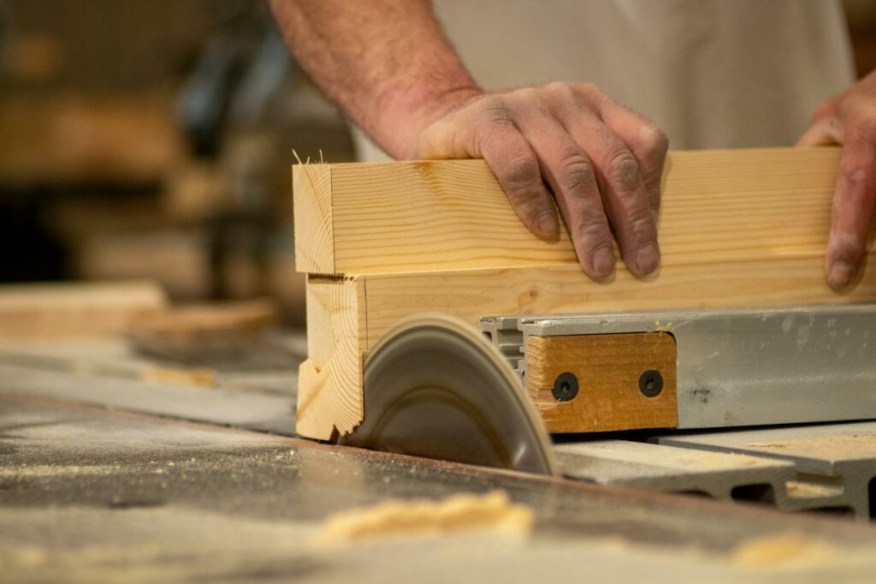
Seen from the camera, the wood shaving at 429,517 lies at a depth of 80 centimeters.
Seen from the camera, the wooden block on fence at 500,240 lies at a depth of 107 centimeters.
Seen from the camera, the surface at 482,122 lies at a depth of 108 centimeters.
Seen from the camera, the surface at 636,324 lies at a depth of 100 centimeters.
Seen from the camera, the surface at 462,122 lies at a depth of 109 centimeters.
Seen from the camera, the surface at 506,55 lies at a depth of 153 centimeters.
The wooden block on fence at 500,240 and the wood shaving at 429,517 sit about 30 centimeters from each other.
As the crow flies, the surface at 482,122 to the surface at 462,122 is 2 centimeters.
